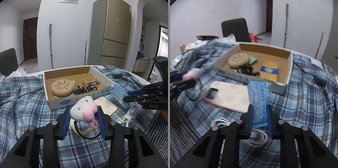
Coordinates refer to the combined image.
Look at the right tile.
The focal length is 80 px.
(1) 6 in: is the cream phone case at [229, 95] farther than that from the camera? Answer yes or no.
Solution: yes
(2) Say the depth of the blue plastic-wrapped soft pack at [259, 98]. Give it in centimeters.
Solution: 12.6 cm
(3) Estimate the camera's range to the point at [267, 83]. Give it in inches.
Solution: 5.4 in
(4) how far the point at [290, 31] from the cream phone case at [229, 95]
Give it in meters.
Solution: 1.308 m
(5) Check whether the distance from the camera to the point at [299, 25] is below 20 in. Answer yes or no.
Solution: no
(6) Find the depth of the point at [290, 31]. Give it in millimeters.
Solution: 954 mm
